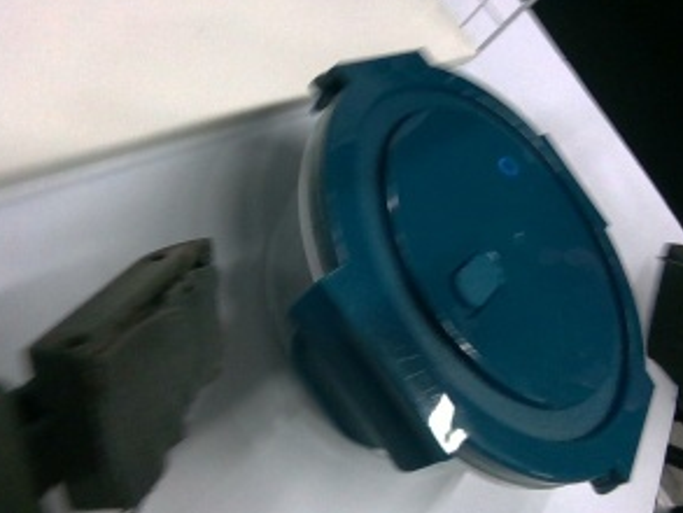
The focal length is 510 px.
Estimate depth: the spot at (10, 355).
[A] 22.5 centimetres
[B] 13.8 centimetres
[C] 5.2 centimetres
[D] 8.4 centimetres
B
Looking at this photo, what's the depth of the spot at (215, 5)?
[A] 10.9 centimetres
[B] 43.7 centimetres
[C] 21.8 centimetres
C
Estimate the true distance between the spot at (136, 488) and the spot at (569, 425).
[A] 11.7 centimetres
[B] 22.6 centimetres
A
